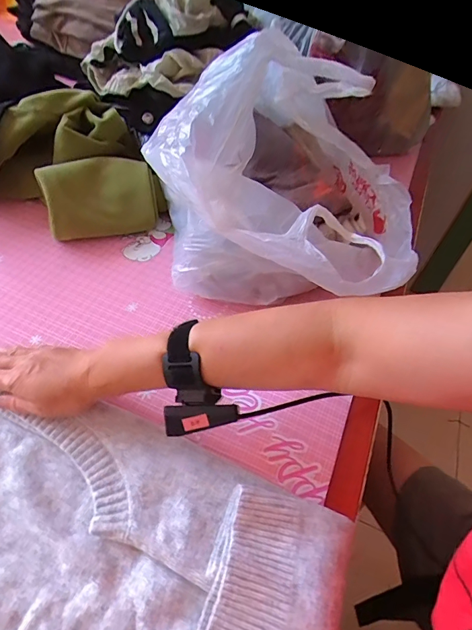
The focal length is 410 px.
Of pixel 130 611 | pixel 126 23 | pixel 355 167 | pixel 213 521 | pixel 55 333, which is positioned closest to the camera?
pixel 130 611

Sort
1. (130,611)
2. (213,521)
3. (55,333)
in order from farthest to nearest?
1. (55,333)
2. (213,521)
3. (130,611)

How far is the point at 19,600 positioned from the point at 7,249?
0.435 metres

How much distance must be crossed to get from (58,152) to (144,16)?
0.885 ft

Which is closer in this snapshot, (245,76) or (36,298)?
(245,76)

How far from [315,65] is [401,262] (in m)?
0.266

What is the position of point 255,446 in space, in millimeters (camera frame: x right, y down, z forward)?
(20, 139, 429)

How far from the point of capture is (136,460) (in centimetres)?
39.0

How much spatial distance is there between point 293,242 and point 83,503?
13.00 inches

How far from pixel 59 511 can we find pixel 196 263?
0.990 feet

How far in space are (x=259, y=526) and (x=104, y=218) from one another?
46.5cm

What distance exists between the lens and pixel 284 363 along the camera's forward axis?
0.338m

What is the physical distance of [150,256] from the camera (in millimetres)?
604

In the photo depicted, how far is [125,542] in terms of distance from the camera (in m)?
0.349

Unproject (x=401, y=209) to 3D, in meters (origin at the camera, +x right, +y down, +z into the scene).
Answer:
(0.222, -0.142, 0.546)

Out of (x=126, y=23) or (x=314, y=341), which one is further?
(x=126, y=23)

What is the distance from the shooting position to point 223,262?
1.650 feet

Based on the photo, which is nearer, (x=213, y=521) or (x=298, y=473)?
(x=213, y=521)

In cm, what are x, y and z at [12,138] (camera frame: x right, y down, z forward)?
(-32.3, -25.4, 58.6)

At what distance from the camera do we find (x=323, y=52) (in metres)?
0.623

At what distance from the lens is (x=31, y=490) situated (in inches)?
14.70

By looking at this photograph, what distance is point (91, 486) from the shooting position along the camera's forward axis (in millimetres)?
379

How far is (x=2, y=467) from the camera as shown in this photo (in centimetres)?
38.6
